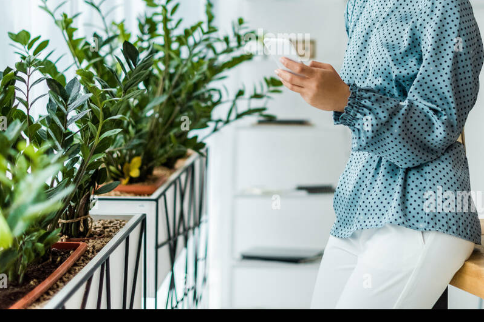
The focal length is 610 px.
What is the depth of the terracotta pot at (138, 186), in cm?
171.7
